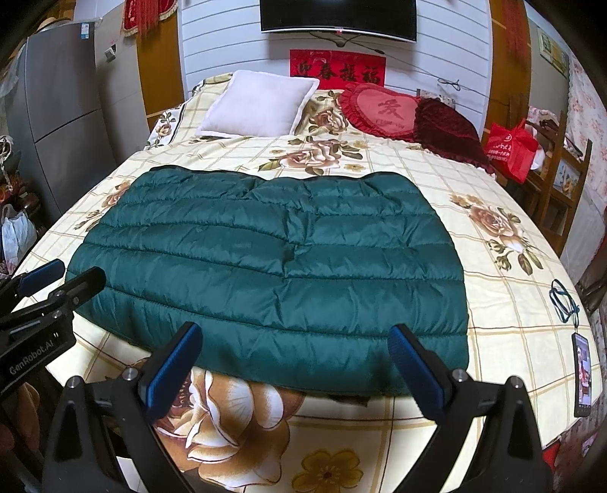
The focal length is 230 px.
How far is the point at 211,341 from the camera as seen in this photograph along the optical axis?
5.83 inches

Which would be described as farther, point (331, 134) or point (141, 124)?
point (141, 124)

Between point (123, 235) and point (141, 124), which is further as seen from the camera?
point (141, 124)

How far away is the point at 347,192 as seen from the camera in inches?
10.44

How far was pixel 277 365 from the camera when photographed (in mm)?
143

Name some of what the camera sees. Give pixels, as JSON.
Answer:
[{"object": "card", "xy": [581, 376]}]

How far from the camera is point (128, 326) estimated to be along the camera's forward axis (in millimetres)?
164

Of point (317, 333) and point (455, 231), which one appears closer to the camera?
point (317, 333)

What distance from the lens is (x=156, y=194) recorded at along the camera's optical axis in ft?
0.849

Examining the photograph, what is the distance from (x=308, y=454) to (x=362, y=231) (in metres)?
0.204

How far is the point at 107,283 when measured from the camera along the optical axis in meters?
0.172

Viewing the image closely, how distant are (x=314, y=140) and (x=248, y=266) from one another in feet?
2.160

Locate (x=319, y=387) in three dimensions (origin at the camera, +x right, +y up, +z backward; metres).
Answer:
(0.019, -0.092, -0.149)

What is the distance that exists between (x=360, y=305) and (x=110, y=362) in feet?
0.892

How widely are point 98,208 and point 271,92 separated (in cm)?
74.4

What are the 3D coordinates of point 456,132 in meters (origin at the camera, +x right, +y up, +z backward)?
(0.832, 0.644, -0.837)

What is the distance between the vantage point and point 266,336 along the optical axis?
0.478 feet

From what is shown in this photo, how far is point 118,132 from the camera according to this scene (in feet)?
3.888
